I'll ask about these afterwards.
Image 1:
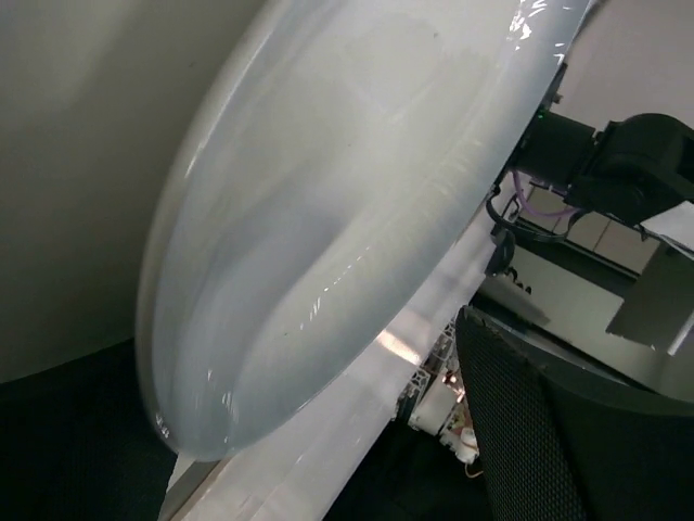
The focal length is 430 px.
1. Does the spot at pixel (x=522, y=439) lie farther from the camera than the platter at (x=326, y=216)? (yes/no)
No.
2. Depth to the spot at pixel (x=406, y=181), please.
22.8 centimeters.
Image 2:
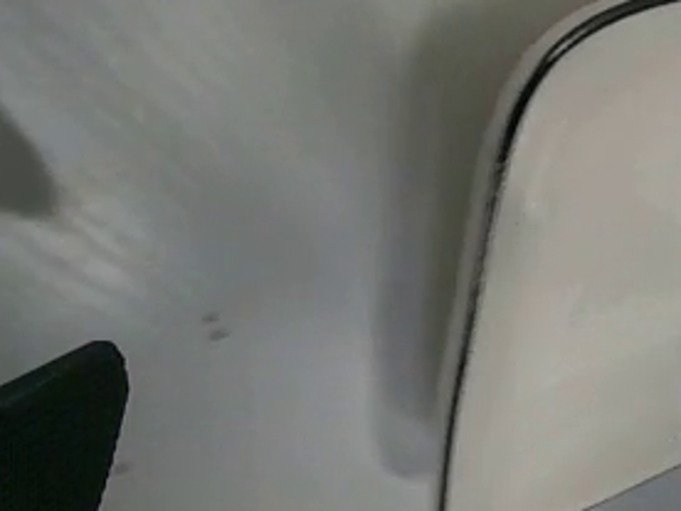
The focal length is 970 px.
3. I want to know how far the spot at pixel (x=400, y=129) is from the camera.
17.8 centimeters.
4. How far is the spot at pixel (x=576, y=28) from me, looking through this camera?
14.6 centimeters.
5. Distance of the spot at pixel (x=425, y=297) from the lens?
21.4 centimeters.
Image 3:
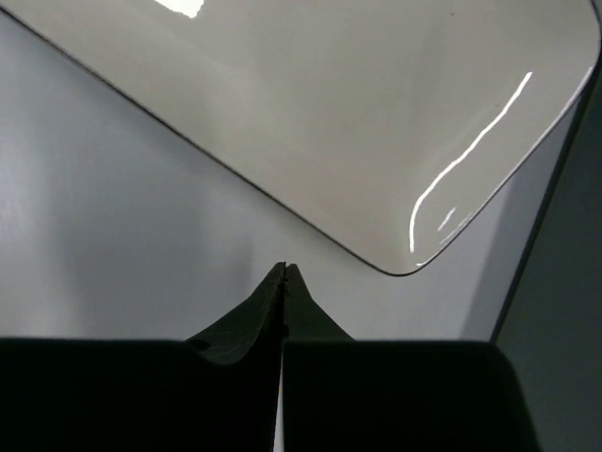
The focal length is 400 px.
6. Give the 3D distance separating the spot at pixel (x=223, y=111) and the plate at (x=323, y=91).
4.7 centimeters.
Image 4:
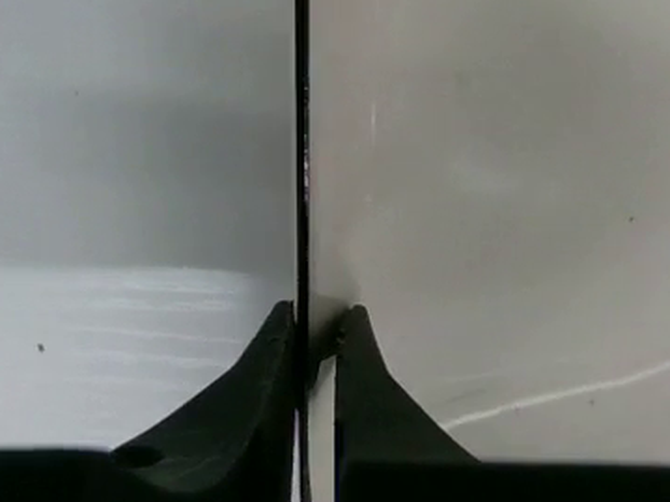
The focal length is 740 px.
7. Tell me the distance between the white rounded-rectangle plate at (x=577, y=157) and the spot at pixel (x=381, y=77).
5.4 centimeters.
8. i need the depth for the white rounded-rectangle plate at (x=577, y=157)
16.6 centimeters.
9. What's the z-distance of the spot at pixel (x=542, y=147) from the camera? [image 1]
39.6 centimeters.
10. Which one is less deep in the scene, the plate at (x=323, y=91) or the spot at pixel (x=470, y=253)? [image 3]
The plate at (x=323, y=91).
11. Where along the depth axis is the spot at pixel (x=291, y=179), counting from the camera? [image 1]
14.4 centimeters.
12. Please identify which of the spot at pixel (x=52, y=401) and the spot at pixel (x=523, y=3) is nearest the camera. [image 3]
The spot at pixel (x=52, y=401).
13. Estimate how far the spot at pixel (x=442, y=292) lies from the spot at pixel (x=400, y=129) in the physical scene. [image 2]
5.0 centimeters.
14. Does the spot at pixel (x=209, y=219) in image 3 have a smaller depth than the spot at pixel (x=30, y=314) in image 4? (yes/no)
No.
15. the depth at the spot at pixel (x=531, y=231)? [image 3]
26.3 centimeters.
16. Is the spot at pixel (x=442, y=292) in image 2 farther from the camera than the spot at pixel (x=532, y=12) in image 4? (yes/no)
Yes.
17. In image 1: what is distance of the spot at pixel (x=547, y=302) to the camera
448.4 centimeters.
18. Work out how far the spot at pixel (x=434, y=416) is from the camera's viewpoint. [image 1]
88.3 centimeters.
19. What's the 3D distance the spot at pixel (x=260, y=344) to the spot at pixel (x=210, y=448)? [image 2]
3.0 centimeters.
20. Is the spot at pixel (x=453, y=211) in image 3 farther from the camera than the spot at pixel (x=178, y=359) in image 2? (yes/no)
Yes.
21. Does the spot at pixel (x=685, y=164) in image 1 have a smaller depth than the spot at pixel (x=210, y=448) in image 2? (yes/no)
No.
